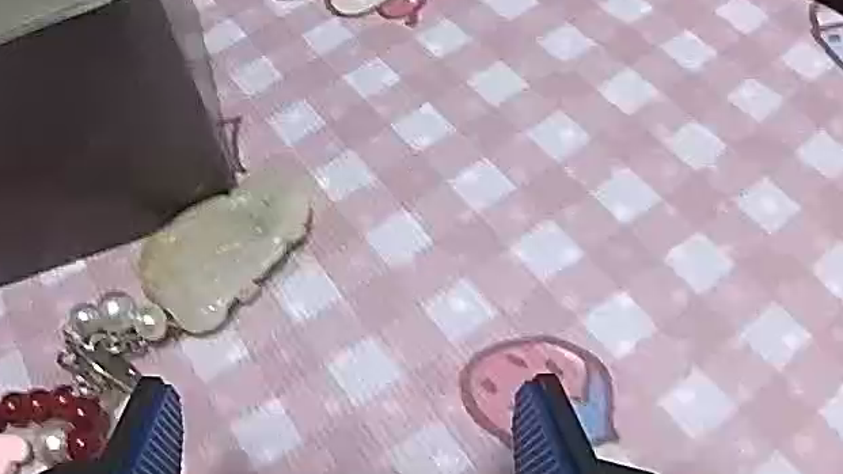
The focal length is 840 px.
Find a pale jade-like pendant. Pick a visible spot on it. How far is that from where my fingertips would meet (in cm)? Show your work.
Where the fingertips would meet: pixel (358, 417), depth ≈ 12.9 cm
Pale jade-like pendant: pixel (232, 246), depth ≈ 19.3 cm
Forward = object depth − fingertip depth = 19.3 − 12.9 = 6.4 cm
Right of the fingertips ≈ -2.9 cm
Down from the fingertips ≈ -2.2 cm
Distance = √(forward² + right² + down²) = √(6.4² + (-2.9)² + (-2.2)²) = 7.4 cm
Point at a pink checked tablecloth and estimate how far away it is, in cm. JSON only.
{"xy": [687, 143], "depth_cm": 19.5}
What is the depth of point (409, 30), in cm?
23.9
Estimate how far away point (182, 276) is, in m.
0.189
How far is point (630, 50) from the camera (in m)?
0.219
